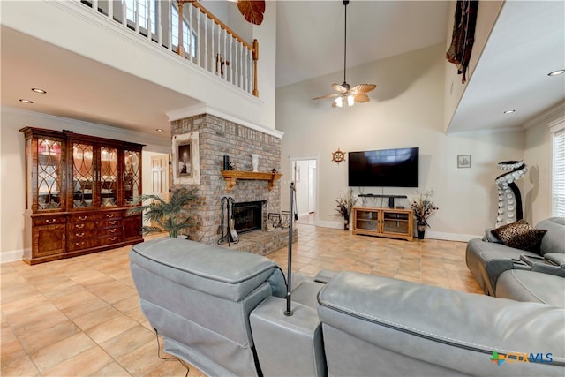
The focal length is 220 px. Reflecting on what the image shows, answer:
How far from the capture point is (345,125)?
607cm

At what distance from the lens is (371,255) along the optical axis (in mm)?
3855

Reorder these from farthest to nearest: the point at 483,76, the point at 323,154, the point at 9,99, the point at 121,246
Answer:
the point at 323,154 > the point at 121,246 > the point at 9,99 > the point at 483,76

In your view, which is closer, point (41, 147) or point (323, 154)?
point (41, 147)

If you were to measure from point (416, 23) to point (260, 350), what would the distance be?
6.10m

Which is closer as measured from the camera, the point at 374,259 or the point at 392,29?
the point at 374,259

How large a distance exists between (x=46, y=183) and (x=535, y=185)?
8.19m

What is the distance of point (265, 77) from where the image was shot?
4.60m

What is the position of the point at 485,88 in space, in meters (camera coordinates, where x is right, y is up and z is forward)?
(2.35, 1.16, 2.60)

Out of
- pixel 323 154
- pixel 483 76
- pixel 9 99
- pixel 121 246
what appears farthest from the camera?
pixel 323 154

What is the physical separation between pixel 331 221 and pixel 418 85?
154 inches

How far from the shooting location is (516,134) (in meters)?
4.34

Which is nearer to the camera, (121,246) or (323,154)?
(121,246)

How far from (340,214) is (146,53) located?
207 inches

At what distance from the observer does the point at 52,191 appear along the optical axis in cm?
368

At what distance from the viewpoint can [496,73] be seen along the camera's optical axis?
2.22m

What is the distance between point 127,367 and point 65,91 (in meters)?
3.25

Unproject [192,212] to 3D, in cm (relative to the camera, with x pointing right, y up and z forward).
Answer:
(-142, -37, 352)

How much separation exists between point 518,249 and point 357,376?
2.88 m

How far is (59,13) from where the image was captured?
197 centimetres

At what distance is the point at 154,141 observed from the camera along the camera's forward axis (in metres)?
5.40

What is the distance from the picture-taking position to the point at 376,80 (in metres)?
5.65

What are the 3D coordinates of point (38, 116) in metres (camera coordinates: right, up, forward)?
(-4.05, 1.20, 3.72)
